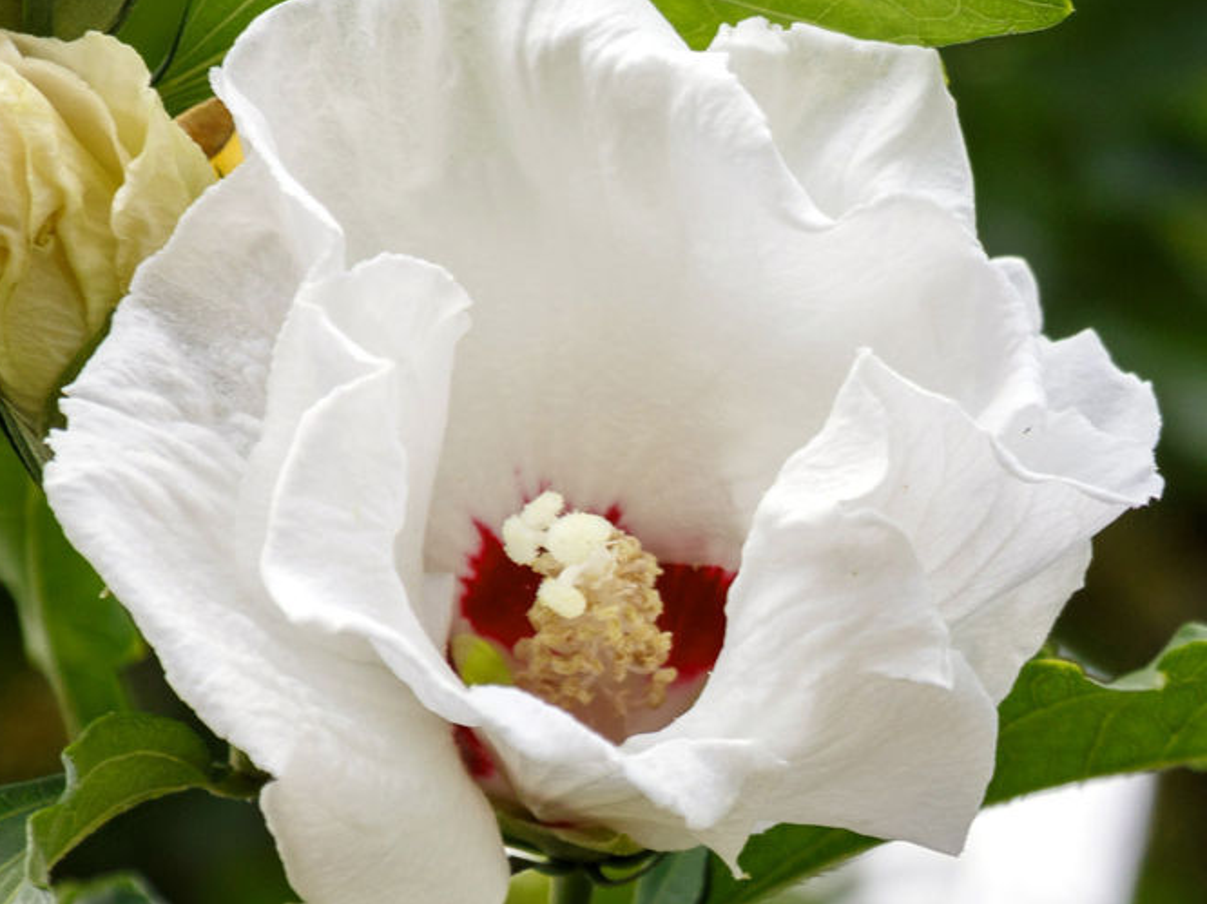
How far away does the white petal @ 211,593 sit from the point where this was shot? Report lengths in metres. Number only. 0.275
Measure the white hibiscus flower @ 586,430 to the white petal @ 211,593, straight line. Report lengths in metres. Number only. 0.047
Estimate the camera's range to the opening bud @ 29,201. Report lengths in metres. Number only. 0.291
